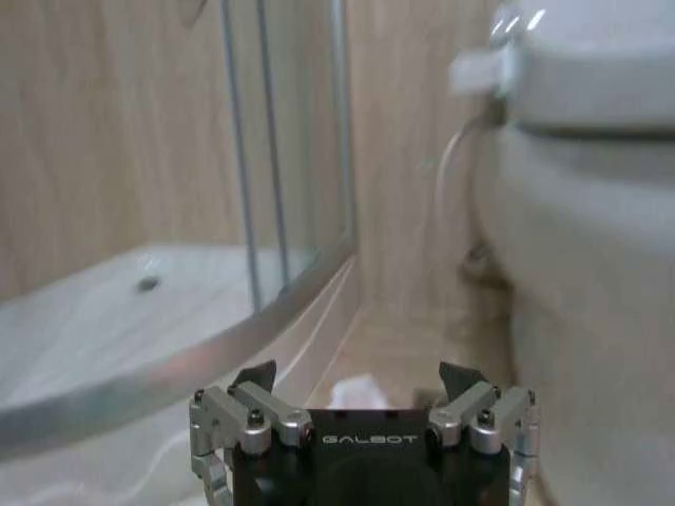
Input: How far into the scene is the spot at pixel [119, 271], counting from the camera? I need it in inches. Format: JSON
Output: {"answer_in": 45.5}
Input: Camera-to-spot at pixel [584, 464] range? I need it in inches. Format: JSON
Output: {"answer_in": 17.9}
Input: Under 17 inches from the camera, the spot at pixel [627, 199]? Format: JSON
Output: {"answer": true}
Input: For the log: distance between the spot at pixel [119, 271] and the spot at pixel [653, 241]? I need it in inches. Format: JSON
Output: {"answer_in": 52.9}
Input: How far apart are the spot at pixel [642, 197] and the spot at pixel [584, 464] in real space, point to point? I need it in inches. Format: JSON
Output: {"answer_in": 12.1}
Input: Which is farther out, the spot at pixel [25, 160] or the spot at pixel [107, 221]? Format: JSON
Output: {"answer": "spot at pixel [107, 221]"}
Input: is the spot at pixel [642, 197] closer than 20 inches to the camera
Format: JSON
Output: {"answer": true}
